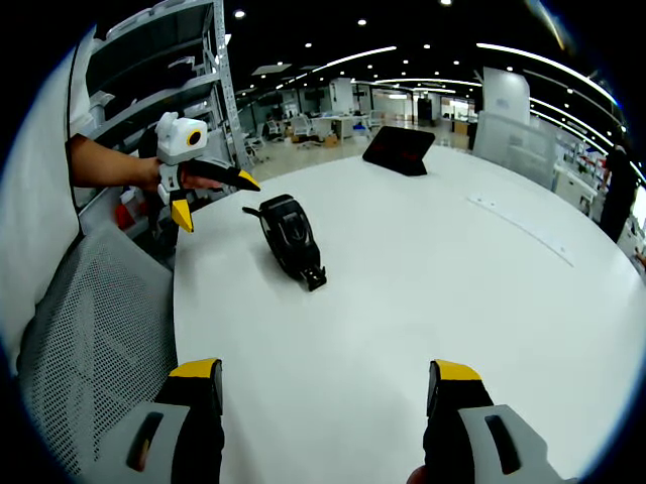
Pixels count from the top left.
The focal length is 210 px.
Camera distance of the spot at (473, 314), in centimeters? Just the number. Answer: 18.7
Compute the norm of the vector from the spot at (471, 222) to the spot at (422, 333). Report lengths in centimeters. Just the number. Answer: 26.2
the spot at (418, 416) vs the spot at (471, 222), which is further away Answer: spot at (471, 222)
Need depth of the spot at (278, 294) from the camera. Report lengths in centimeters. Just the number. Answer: 24.0
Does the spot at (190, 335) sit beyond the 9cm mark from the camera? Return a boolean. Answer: true
